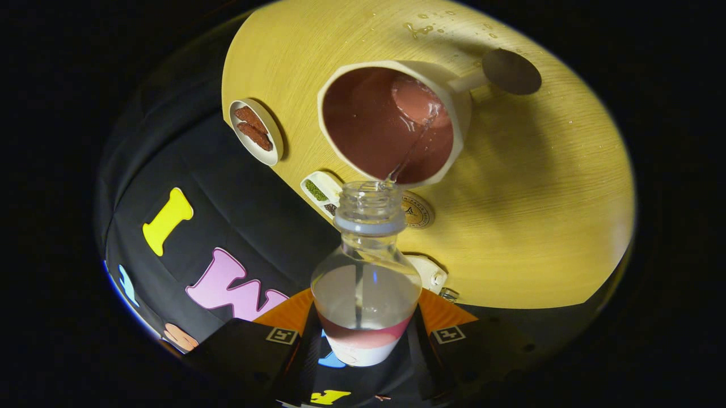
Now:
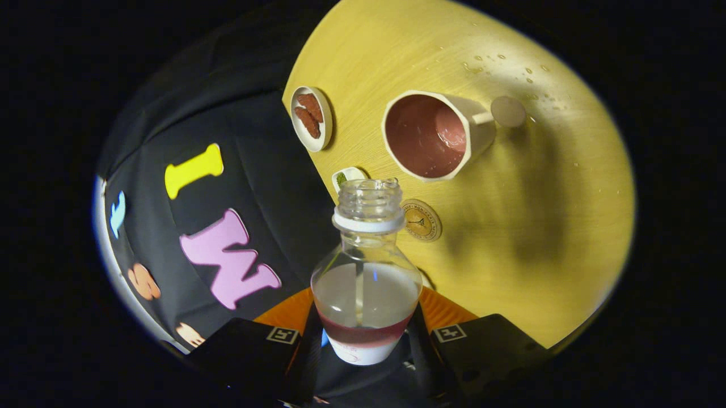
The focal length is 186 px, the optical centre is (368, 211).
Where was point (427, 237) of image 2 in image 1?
[421, 224]
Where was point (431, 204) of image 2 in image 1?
[415, 190]
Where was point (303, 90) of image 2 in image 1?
[237, 105]
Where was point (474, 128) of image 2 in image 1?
[455, 96]
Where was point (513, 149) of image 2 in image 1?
[496, 114]
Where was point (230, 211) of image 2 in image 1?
[217, 249]
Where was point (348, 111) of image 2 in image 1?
[290, 114]
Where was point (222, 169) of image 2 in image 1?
[192, 211]
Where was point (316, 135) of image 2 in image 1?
[268, 147]
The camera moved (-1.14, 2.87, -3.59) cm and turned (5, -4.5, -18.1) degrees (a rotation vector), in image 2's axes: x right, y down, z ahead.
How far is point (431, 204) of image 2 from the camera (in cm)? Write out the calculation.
Same point in image 1: (415, 190)
Lens distortion: small
Corrected for the turn = (415, 190) rotated by (-5, 4.5, 18.1) degrees = (432, 224)
Parallax in y = 224 - 204 = 20 px
Pixels from centre = 224 - 211 = 13 px
Depth = (focal length * move down - pixels from centre * move ahead) / parallax = (186 * 2.87 - 13 * (-3.59)) / 20 = (533.82 - (-46.67)) / 20 = 580.49 / 20 = 29.0 cm
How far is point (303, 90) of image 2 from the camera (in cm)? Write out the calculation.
Same point in image 1: (237, 105)
Lens distortion: too large to triangulate
Depth: about 35.1 cm
